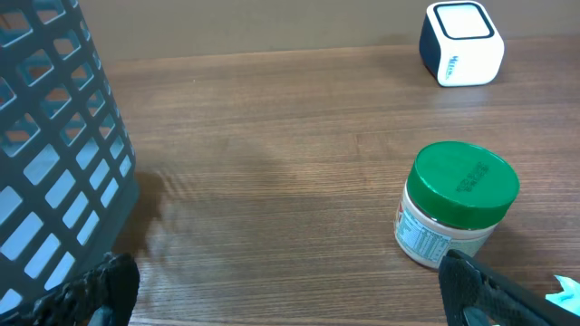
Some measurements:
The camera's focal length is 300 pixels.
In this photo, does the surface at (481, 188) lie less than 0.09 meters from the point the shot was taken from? no
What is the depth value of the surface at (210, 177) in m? 0.336
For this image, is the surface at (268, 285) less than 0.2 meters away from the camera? no
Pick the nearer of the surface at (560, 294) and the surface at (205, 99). surface at (560, 294)
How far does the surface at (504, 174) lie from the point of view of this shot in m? 0.198
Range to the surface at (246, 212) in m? 0.295
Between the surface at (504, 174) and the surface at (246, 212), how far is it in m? 0.217
